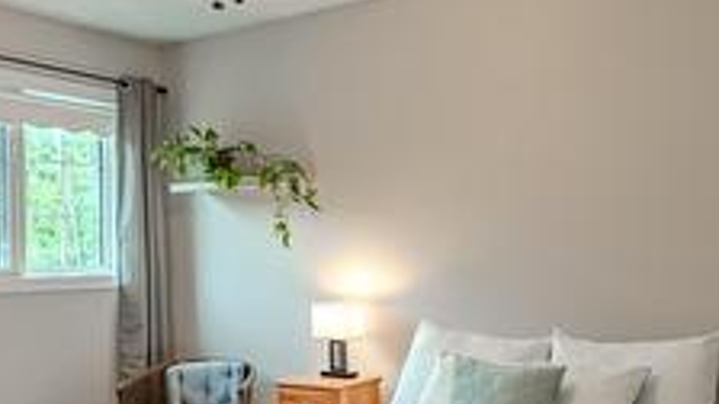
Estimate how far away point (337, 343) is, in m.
4.018
